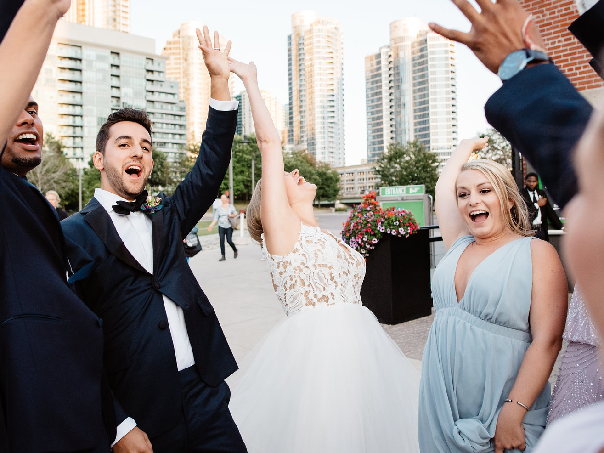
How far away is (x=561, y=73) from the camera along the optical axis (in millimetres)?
940

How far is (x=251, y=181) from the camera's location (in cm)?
5685

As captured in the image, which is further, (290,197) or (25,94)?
(290,197)

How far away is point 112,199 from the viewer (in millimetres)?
2673

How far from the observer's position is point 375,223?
740 cm

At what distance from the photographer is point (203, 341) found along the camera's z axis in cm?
251

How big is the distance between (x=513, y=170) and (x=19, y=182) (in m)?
12.6

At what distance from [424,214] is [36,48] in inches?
465

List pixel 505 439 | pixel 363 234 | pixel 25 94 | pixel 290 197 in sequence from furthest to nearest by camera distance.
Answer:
1. pixel 363 234
2. pixel 290 197
3. pixel 505 439
4. pixel 25 94

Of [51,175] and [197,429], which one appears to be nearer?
[197,429]

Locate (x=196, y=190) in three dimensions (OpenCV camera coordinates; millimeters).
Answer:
(-604, -209, 2825)

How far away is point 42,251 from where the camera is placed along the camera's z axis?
6.02 ft

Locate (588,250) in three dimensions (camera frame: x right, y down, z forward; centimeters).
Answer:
(32, 3, 55)

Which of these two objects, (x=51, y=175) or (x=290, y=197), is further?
(x=51, y=175)

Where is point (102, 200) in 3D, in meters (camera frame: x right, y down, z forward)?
(-1.08, -0.15, 2.67)

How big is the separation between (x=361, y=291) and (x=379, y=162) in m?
62.3

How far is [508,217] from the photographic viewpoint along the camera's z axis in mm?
2641

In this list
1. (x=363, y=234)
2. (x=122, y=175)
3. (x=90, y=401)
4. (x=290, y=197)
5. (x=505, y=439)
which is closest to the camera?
(x=90, y=401)

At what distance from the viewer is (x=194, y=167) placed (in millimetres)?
2842

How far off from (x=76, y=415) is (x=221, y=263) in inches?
497

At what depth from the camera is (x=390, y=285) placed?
7254 mm

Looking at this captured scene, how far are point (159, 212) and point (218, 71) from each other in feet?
2.75

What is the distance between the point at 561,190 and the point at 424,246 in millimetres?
6968
